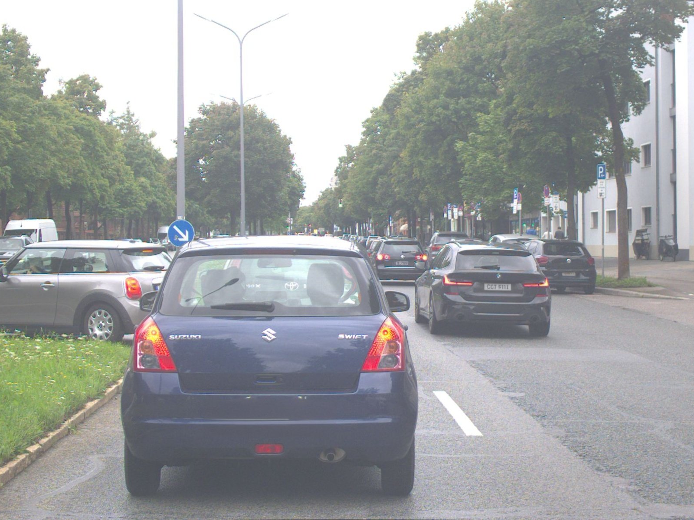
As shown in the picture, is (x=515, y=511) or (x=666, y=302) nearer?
(x=515, y=511)

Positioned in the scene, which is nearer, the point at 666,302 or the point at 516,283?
the point at 516,283

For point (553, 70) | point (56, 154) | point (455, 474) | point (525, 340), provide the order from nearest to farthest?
point (455, 474), point (525, 340), point (553, 70), point (56, 154)

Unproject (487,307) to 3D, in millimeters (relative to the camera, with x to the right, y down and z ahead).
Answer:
(2026, 681, 21380)

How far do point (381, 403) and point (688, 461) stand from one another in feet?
10.5

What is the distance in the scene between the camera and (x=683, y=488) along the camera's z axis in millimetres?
9086

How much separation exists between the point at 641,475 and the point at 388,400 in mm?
2278

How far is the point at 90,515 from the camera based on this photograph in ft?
26.6

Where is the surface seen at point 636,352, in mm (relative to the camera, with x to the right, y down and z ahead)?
(3921, 1248, 20146)

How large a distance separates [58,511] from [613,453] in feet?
13.7

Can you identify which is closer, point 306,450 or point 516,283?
point 306,450

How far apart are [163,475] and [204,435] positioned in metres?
0.37

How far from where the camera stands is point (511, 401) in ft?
44.6

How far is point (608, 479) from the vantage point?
9334 mm

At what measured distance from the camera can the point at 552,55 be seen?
38646 mm

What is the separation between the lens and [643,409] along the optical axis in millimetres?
13145

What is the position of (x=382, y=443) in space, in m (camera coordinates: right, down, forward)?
(0.19, 0.99, 8.02)

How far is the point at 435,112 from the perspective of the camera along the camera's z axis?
6646 cm

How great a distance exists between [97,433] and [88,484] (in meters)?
2.27

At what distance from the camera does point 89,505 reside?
8.43 metres

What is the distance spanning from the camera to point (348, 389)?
810 centimetres

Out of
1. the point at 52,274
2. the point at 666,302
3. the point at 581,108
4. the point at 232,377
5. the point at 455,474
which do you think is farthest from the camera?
the point at 581,108

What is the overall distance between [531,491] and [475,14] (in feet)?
190
